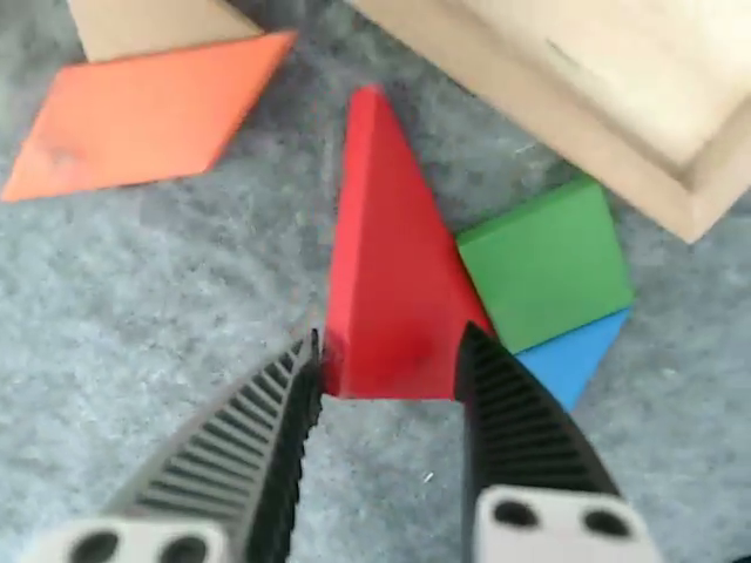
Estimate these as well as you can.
closer one (the red triangle seen at column 387, row 294, the blue triangle seen at column 575, row 358): the red triangle
the green square seen at column 546, row 264_width: 1.4 inches
point-to-point distance the tray seen at column 610, row 130–the orange parallelogram seen at column 147, row 112: 4.1 inches
